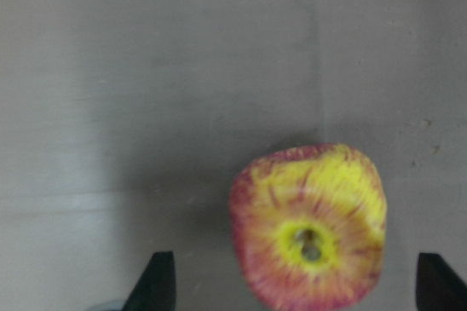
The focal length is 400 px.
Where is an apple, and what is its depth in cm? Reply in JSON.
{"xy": [308, 204], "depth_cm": 13.4}
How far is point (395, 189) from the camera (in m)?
0.196
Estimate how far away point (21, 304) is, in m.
0.217
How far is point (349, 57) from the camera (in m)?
0.187
